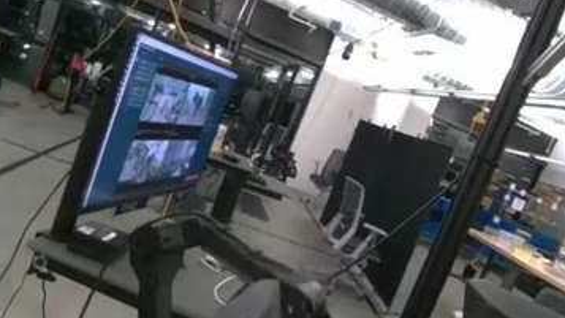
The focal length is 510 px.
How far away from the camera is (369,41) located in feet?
19.781

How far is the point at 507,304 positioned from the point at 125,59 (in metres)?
1.121

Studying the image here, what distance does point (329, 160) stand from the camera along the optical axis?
6068mm

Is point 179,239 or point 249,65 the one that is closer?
point 179,239

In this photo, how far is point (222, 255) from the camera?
73.2 cm

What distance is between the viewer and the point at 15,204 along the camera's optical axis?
4253 millimetres

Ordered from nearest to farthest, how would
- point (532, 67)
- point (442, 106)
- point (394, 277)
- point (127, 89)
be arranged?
point (532, 67)
point (127, 89)
point (394, 277)
point (442, 106)

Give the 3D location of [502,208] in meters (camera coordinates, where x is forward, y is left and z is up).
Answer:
(5.740, -2.548, -0.564)

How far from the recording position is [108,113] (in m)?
1.144

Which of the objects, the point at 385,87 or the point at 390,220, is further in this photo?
the point at 385,87

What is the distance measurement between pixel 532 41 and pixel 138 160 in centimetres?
96.4

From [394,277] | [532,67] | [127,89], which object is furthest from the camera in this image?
[394,277]

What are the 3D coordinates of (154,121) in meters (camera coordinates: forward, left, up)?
(1.348, 0.324, 0.094)

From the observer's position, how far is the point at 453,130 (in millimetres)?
5814

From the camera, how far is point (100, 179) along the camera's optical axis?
1.203m

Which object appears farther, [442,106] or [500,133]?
[442,106]

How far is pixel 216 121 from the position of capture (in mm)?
1821

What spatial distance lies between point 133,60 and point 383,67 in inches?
204.08

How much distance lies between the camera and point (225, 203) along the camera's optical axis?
166.60 inches

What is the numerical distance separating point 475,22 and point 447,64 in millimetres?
937

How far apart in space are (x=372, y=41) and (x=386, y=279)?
272.7cm

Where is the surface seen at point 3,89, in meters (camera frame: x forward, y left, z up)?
(6.385, 3.282, 0.807)

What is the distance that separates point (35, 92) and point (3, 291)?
12.976 feet
